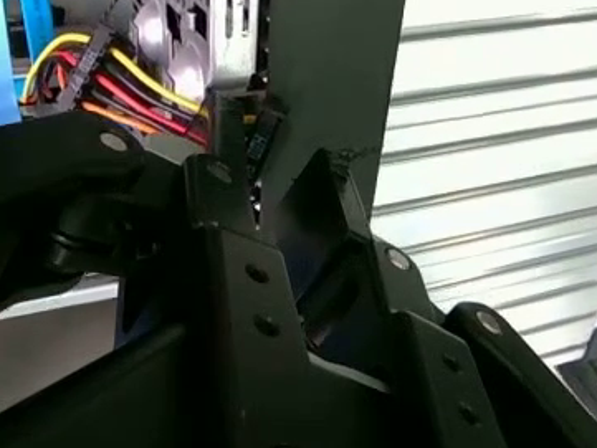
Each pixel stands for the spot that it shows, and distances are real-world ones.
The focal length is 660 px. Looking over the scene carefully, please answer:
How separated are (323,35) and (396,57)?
0.87 inches

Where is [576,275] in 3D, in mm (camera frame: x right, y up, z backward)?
(231, -42, -580)

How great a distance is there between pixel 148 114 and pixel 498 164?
358mm

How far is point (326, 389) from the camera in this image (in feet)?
0.26

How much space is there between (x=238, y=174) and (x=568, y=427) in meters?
0.07

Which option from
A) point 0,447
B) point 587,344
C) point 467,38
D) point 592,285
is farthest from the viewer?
point 587,344

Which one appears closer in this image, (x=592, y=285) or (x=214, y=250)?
(x=214, y=250)

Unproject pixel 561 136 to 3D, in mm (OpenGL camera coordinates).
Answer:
(182, 62, -478)

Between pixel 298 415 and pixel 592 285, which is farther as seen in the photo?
pixel 592 285

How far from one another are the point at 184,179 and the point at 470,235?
411mm

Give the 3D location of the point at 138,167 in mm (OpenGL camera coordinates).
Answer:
(-28, 10, -112)

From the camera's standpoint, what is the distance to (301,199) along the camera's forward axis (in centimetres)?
15.1

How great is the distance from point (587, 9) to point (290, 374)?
415 millimetres

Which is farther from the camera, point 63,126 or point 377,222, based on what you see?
point 377,222

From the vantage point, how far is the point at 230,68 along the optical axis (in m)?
0.16

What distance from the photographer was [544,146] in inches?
18.82

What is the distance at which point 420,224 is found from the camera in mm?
471

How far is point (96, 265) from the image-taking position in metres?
0.11

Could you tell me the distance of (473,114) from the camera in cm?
43.4

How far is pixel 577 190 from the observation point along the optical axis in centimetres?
52.0

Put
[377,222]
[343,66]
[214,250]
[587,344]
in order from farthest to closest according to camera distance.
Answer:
[587,344]
[377,222]
[343,66]
[214,250]

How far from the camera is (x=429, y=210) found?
467 millimetres

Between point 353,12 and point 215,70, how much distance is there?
1.40 inches
